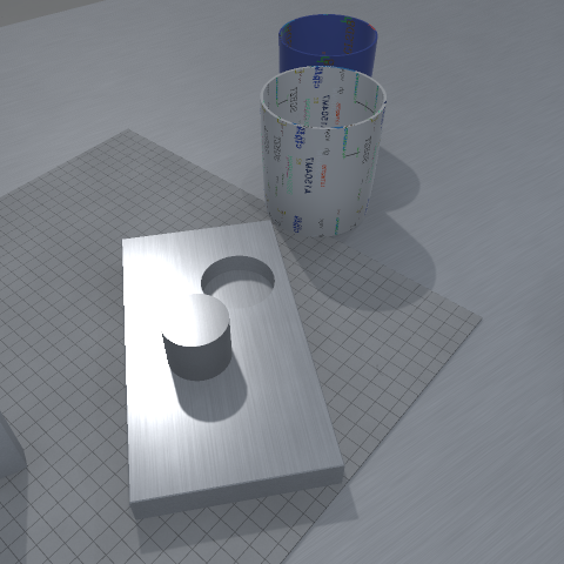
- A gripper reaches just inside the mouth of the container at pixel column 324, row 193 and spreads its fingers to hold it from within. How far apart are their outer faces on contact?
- 7 cm
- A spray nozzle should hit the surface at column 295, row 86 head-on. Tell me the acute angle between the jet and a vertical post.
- 90°
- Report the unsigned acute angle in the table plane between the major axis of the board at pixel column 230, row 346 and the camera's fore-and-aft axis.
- 12°
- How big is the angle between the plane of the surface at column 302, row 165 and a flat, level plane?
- 89°
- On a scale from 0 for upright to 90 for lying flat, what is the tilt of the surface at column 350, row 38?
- 1°
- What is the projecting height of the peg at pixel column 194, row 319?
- 3 cm
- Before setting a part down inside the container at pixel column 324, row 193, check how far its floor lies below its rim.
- 8 cm
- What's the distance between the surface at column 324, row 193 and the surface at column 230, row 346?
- 12 cm
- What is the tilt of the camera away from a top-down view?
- 44°
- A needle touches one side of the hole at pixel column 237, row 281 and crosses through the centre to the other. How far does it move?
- 4 cm
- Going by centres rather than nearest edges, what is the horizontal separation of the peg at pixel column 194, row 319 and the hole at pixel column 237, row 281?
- 6 cm
